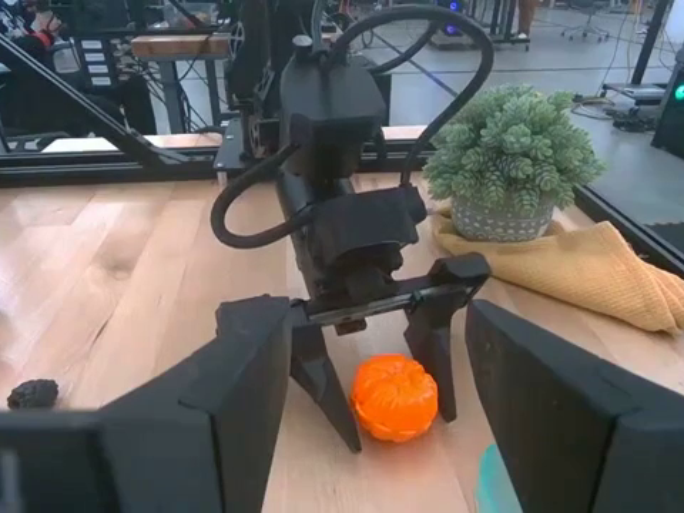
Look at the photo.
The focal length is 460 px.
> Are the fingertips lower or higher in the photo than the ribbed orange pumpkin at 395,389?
The fingertips are higher in the photo.
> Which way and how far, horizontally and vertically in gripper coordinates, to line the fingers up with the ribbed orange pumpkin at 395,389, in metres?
It's 0.024 m right and 0.111 m down in the gripper's frame.
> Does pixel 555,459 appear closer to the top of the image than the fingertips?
No.
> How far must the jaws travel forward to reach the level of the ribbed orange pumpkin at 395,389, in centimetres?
I'd say 12.4 cm.
